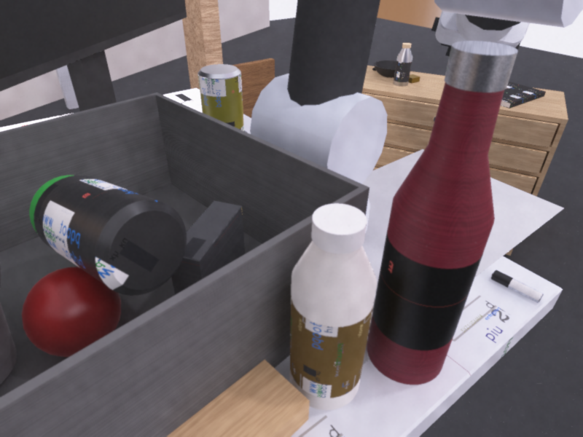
**The bottle located at column 440, row 221 to the point at column 380, row 133, how far?**
19.3 cm.

**Depth reading at the ball located at column 69, row 312?**
28.7 cm.

**The bottle located at column 440, row 221 vs the point at column 110, row 307, which is nearer the lens?**
The bottle located at column 440, row 221.

**Give the 3D distance separating the point at column 298, row 64 and the jar located at column 110, row 232.**
21.4 cm.

**For my depth test, please say which of the jar located at column 110, row 232 and the point at column 298, row 64 is the farther object.**
The point at column 298, row 64.

